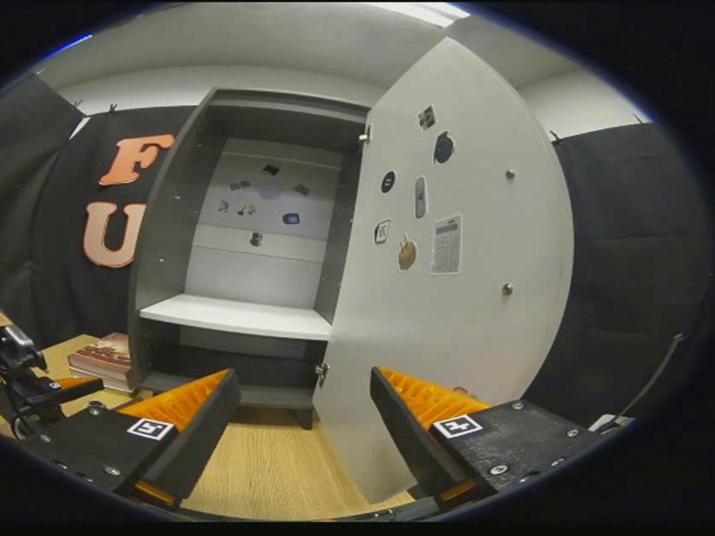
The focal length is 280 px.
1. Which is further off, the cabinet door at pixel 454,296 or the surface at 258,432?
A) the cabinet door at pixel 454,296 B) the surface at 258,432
B
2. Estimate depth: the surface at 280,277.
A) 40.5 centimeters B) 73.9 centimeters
B
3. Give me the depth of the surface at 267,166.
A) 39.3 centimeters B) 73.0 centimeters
B
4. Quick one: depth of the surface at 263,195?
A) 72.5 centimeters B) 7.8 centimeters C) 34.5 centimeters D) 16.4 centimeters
A
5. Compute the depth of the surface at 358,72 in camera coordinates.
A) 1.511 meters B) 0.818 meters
A
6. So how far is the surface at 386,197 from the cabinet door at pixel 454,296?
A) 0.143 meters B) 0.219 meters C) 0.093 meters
B
